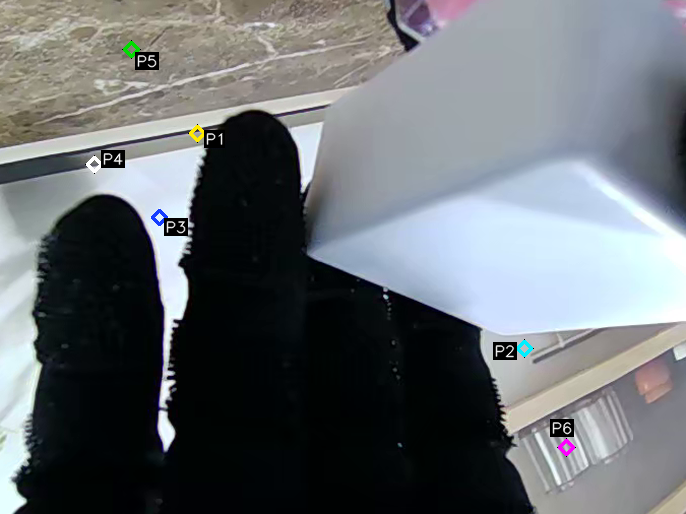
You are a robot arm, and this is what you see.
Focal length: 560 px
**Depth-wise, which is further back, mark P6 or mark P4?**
Mark P6 is further.

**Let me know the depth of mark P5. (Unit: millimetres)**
Around 413mm.

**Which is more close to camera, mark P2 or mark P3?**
Should be mark P3.

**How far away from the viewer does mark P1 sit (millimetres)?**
I'd estimate 623mm.

